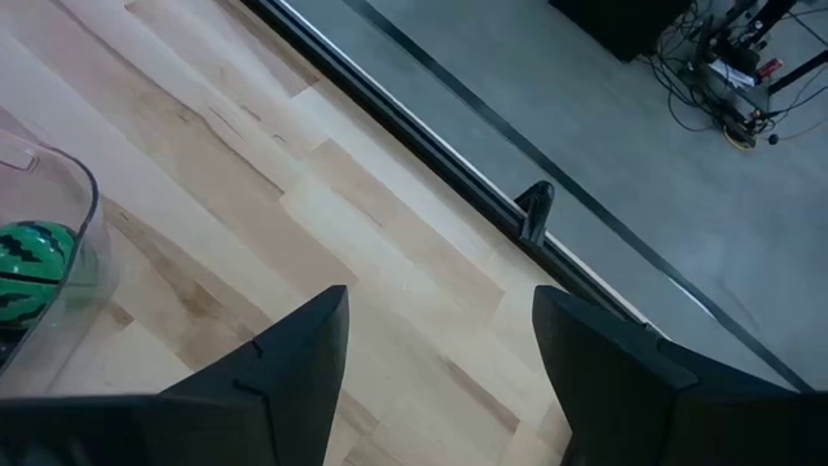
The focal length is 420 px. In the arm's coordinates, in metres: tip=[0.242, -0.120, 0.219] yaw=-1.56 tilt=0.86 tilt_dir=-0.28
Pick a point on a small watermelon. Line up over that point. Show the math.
Small watermelon: pixel (35, 241)
Spot straight below the gripper: (325, 388)
Gap right in the picture ≈ -0.174 m
Gap up in the picture ≈ 0.064 m
Picture right, in the arm's axes = (cos(yaw), sin(yaw)) = (cos(-1.56), sin(-1.56)) = (0.011, -1.000)
Picture up, in the arm's axes = (-sin(yaw), cos(yaw)) = (1.000, 0.011)
Move = gap right × picture right + gap up × picture up = -0.174 × (0.011, -1.000) + 0.064 × (1.000, 0.011) = (0.062, 0.175) m
Goal = tip + move = (0.242, -0.120) + (0.062, 0.175) = (0.304, 0.055) m
Length of the move = √(0.062² + 0.175²) = 0.186 m
Already lined up (within 0.02 m)? 0.186 ≥ 0.02, so no
